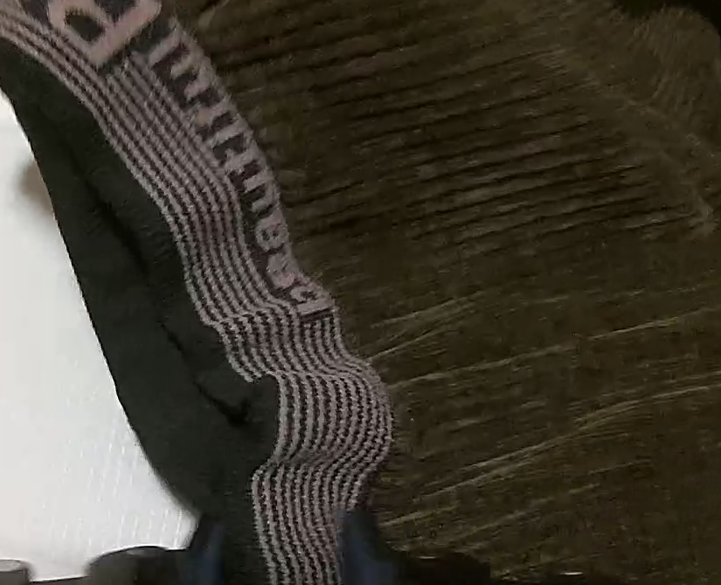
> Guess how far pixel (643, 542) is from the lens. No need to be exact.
0.20 m
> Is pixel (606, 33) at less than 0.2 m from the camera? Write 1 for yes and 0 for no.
0
